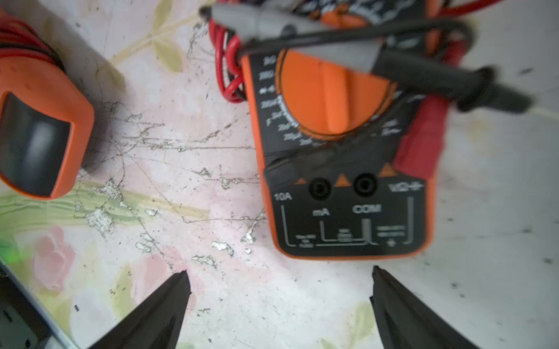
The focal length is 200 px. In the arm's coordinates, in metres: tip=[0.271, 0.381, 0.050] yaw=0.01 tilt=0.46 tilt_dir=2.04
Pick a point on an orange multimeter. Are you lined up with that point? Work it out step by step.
Orange multimeter: pixel (45, 110)
Spot straight below the gripper: (288, 252)
Error right in the image ≈ -0.133 m
Error up in the image ≈ 0.080 m
Image right, in the arm's axes = (cos(yaw), sin(yaw)) = (cos(0.01), sin(0.01)) = (1.000, 0.010)
Image up, in the arm's axes = (-sin(yaw), cos(yaw)) = (-0.010, 1.000)
Move = error right × image right + error up × image up = -0.133 × (1.000, 0.010) + 0.080 × (-0.010, 1.000) = (-0.134, 0.079) m
Target = tip + move = (0.271, 0.381) + (-0.134, 0.079) = (0.137, 0.460) m
Distance to move = √((-0.134)² + 0.079²) = 0.156 m
Lined up (within 0.02 m)? 0.156 ≥ 0.02, so no
